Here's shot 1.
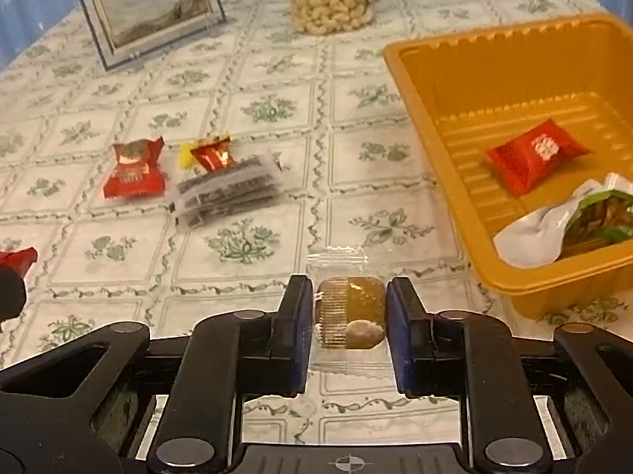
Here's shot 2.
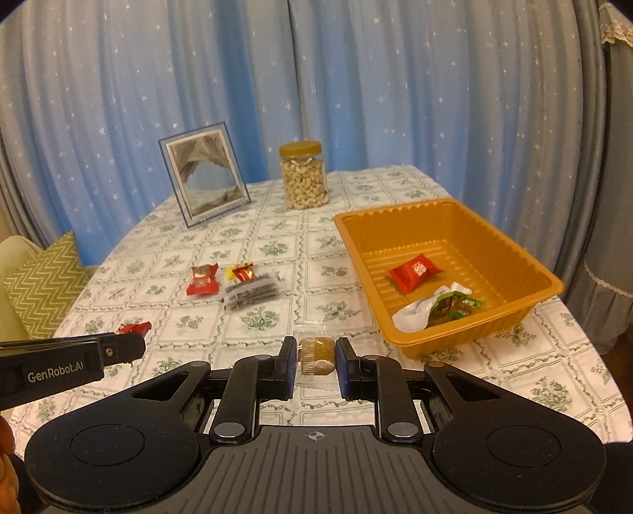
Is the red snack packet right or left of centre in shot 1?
Right.
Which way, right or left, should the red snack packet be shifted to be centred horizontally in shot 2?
Left.
